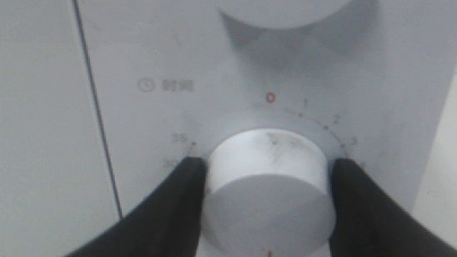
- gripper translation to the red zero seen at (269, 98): right by 0 millimetres, then up by 28 millimetres, then back by 1 millimetre
